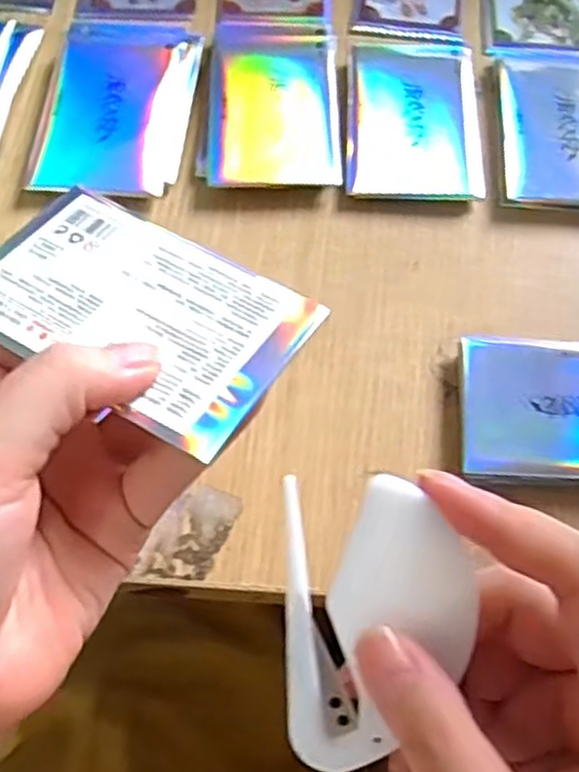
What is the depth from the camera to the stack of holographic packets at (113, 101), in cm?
35.3
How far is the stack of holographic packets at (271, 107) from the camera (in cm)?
36.1
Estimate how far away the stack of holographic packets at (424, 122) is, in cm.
36.1
